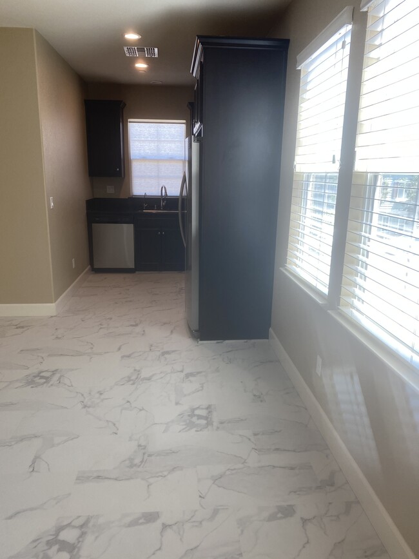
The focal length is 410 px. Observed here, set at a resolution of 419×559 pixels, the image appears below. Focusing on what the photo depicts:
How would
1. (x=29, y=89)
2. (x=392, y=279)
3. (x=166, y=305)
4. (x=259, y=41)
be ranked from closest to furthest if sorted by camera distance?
1. (x=392, y=279)
2. (x=259, y=41)
3. (x=29, y=89)
4. (x=166, y=305)

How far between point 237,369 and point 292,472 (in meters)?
1.11

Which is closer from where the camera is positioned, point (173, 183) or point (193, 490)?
point (193, 490)

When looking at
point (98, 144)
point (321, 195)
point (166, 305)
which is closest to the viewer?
point (321, 195)

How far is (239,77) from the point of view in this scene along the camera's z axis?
118 inches

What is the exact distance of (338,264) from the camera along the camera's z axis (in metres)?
2.09

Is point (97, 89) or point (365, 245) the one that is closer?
point (365, 245)

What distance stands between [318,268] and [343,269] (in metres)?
0.35

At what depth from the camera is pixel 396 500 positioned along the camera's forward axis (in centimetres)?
154

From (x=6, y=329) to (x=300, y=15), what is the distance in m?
3.50

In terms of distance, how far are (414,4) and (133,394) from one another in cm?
245

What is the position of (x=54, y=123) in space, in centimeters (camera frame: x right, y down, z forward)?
(-158, -159, 414)

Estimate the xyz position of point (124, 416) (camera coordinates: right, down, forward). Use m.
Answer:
(-0.51, 0.82, 2.42)

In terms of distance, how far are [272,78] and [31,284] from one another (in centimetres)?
290

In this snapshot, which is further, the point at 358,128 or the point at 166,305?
the point at 166,305

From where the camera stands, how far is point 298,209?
2801mm

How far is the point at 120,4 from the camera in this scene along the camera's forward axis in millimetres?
3043

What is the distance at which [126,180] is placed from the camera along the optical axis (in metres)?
6.11

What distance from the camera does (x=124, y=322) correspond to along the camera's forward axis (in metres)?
3.99

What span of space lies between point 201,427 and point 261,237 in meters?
1.61

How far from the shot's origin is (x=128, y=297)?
476cm

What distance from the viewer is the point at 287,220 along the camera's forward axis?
3.00 m

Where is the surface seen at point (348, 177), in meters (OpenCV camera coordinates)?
(0.68, -0.50, 1.99)
